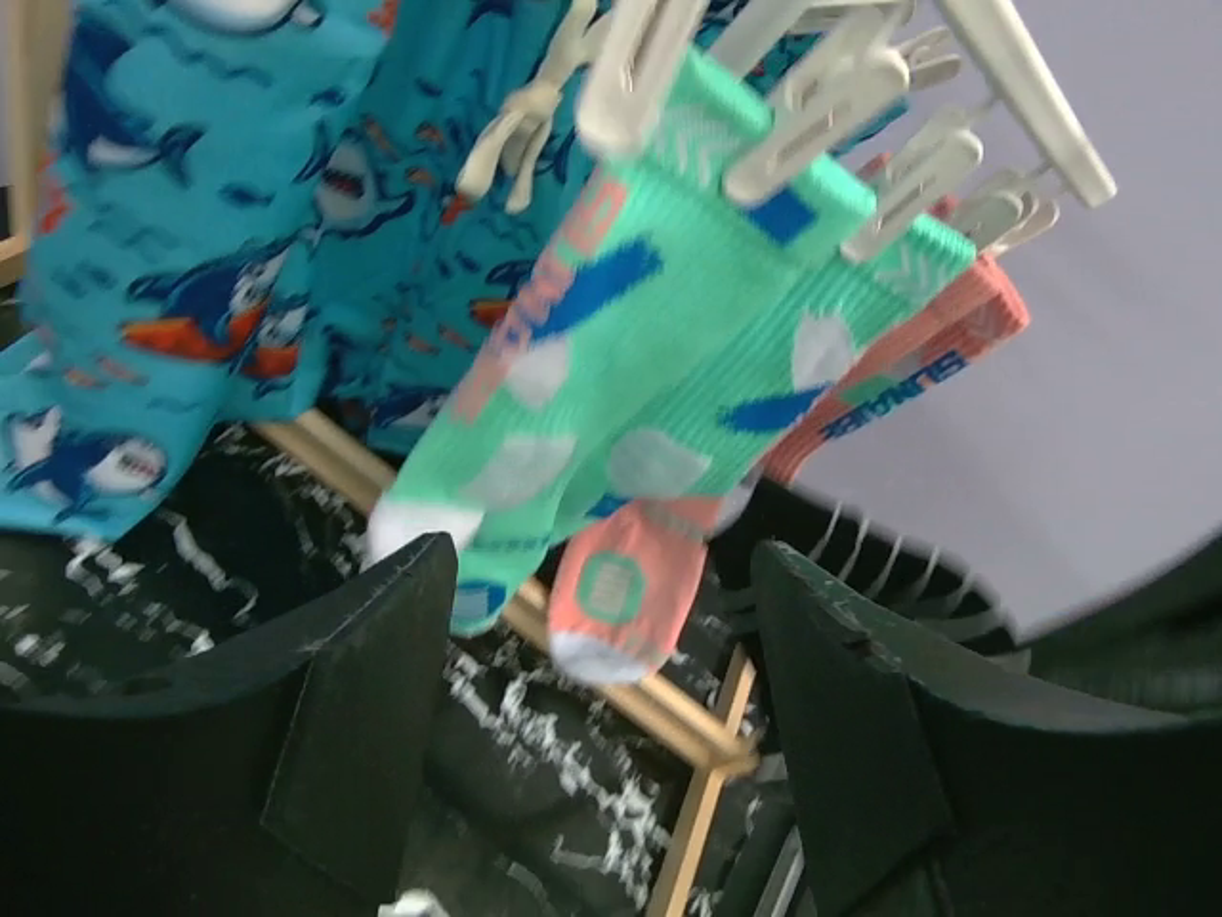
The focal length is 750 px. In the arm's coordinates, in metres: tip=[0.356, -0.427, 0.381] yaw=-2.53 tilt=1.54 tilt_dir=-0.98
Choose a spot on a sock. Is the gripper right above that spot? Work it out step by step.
Sock: pixel (655, 276)
Spot straight below the gripper: (239, 858)
Error right in the image ~ 0.022 m
Error up in the image ~ 0.115 m
Image right, in the arm's axes = (cos(yaw), sin(yaw)) = (cos(-2.53), sin(-2.53)) = (-0.819, -0.574)
Image up, in the arm's axes = (-sin(yaw), cos(yaw)) = (0.574, -0.819)
Move = error right * image right + error up * image up = 0.022 * (-0.819, -0.574) + 0.115 * (0.574, -0.819) = (0.048, -0.107) m
New position = tip + move = (0.356, -0.427) + (0.048, -0.107) = (0.404, -0.534) m
Distance to move = sqrt(0.048**2 + (-0.107)**2) = 0.117 m
Lined up (within 0.02 m)? 0.117 >= 0.02, so no
